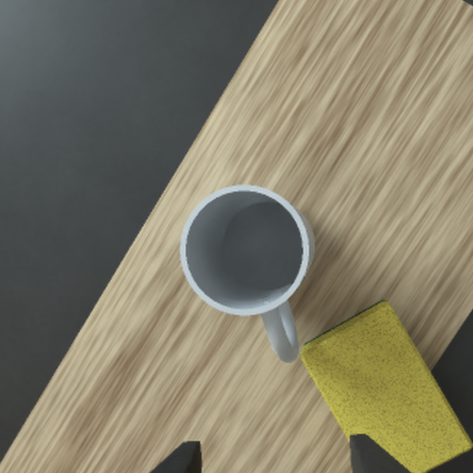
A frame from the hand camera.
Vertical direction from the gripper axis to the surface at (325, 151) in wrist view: up
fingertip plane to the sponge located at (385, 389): 20.3cm
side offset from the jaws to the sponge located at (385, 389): right by 6.9cm
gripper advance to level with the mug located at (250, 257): 25.5cm
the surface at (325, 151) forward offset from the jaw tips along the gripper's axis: 26.7cm
